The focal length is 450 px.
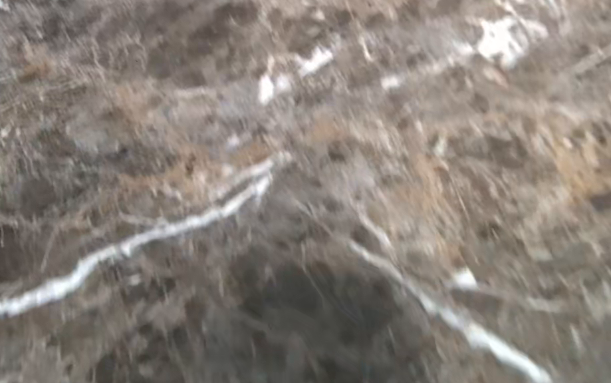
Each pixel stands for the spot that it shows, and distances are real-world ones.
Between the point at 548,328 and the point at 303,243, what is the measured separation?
0.096 metres

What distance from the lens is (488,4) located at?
21.5 centimetres

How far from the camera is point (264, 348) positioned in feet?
0.577

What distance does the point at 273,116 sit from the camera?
0.218 m

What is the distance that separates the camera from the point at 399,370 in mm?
161

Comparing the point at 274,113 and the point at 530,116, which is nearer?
the point at 530,116

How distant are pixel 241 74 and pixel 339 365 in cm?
14.1

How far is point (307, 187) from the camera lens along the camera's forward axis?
0.652 feet

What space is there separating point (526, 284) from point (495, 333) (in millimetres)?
21

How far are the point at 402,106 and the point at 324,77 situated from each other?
4.2 cm

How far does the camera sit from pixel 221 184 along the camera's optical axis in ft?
0.688

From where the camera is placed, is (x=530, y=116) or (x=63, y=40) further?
(x=63, y=40)

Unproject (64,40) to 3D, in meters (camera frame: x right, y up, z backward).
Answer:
(-0.141, 0.085, -0.276)

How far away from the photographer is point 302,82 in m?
0.222

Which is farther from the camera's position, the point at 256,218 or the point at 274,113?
the point at 274,113

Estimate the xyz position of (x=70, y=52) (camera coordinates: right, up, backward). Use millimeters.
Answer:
(-135, 76, -270)

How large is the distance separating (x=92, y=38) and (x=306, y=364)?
0.214 metres

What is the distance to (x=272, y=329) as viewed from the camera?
178 mm

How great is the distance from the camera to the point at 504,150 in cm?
18.3

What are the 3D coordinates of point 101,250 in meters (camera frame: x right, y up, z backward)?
(-0.089, -0.024, -0.211)

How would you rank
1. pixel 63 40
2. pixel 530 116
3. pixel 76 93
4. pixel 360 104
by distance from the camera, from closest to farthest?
pixel 530 116
pixel 360 104
pixel 76 93
pixel 63 40

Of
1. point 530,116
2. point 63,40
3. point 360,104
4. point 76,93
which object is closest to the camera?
point 530,116

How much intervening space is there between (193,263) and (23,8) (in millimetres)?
214
